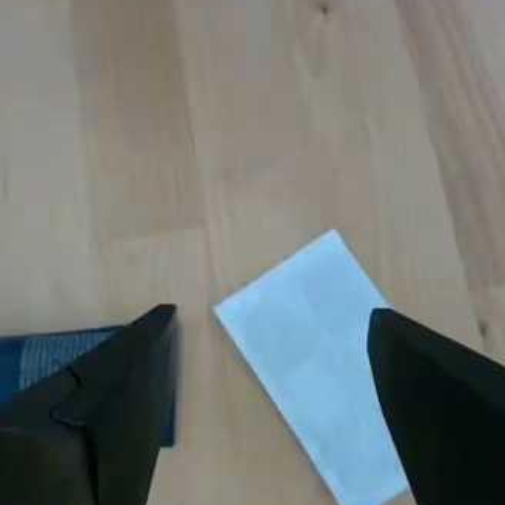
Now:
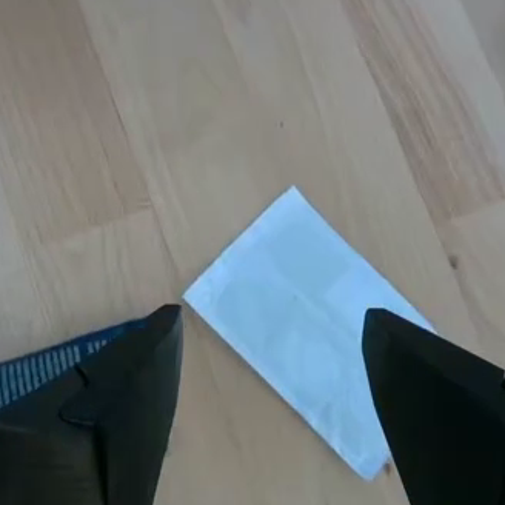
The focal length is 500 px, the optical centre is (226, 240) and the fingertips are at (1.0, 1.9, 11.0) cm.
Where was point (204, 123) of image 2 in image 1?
[265, 162]
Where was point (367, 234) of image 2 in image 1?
[399, 286]
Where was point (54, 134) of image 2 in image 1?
[137, 154]
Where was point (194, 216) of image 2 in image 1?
[240, 241]
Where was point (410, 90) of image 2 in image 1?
[468, 157]
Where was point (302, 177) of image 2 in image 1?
[345, 223]
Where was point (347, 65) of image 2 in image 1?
[409, 127]
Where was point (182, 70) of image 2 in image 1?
[255, 114]
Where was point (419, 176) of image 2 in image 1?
[462, 241]
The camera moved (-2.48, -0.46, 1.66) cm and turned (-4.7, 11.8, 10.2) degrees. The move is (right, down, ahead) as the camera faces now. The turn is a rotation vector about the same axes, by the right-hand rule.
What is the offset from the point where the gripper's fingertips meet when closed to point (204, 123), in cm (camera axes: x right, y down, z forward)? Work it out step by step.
In image 1: (265, 162)
Lens distortion: small
With the camera's turn undone = (265, 162) rotated by (4.7, -11.8, -10.2) degrees = (143, 122)
Shift in x = 143 - 204 = -61 px
Pixels from centre = 143 - 226 = -83 px
Depth = (focal length × move right - pixels from centre × move ahead) / shift = (500 × (-2.48) - (-83) × 1.66) / (-61) = (-1240 - (-137.78)) / (-61) = -1102.22 / (-61) = 18.1 cm
Right of the camera = (x - centre x) × depth / focal length = (204 - 226) × 18.1 / 500 = -0.8 cm
Down from the camera = (y - centre y) × depth / focal length = (123 - 240) × 18.1 / 500 = -4.2 cm
From the fingertips = (right, down, depth) - fingertips = (-0.8, -4.2, 18.1) - (1.0, 1.9, 11.0) = (-1.8, -6.1, 7.1) cm
Between the fingers? no
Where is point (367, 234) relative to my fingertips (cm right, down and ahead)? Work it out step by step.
In image 1: (399, 286)
Lens distortion: small
With the camera's turn undone = (399, 286) rotated by (4.7, -11.8, -10.2) degrees = (292, 223)
Shift in x = 292 - 367 = -75 px
Pixels from centre = 292 - 226 = 66 px
Depth = (focal length × move right - pixels from centre × move ahead) / shift = (500 × (-2.48) - 66 × 1.66) / (-75) = (-1240 - 109.56) / (-75) = -1349.56 / (-75) = 18.0 cm
Right of the camera = (x - centre x) × depth / focal length = (367 - 226) × 18.0 / 500 = 5.1 cm
Down from the camera = (y - centre y) × depth / focal length = (234 - 240) × 18.0 / 500 = -0.2 cm
From the fingertips = (right, down, depth) - fingertips = (5.1, -0.2, 18.0) - (1.0, 1.9, 11.0) = (4.1, -2.1, 7.0) cm
Between the fingers? no
